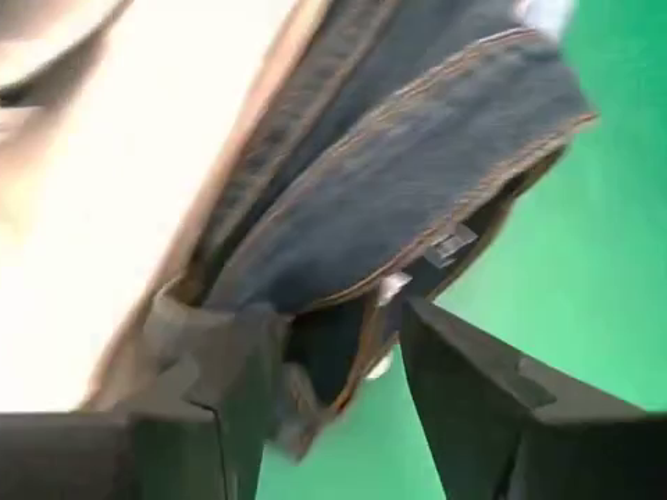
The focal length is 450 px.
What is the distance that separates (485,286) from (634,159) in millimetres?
105

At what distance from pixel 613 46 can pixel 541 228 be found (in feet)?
0.356

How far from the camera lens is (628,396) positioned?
0.246 meters

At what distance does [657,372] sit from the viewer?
0.811 feet

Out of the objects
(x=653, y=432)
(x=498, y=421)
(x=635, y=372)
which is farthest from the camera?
(x=635, y=372)

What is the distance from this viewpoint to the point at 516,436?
64mm

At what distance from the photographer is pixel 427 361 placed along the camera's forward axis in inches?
3.58

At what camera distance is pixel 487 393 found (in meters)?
0.070

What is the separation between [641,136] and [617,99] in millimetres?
24

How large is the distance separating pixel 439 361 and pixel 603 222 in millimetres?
212

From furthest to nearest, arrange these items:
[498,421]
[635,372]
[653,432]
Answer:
[635,372] > [498,421] > [653,432]

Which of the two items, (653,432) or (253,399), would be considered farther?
(253,399)

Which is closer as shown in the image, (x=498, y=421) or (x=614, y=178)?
(x=498, y=421)

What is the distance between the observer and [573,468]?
0.053 metres

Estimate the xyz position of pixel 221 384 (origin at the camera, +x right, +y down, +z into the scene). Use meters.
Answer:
(-0.016, 0.019, 0.063)

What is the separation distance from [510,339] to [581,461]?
208 millimetres

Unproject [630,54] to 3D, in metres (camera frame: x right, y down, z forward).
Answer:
(0.161, -0.107, 0.260)

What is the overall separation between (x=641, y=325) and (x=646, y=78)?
13.3cm

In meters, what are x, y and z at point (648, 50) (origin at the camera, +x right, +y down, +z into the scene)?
(0.170, -0.109, 0.261)

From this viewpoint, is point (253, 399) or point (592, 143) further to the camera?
point (592, 143)

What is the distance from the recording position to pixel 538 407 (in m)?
0.061

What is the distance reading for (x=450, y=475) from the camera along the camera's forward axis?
3.28 inches

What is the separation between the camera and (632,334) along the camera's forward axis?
0.249 m
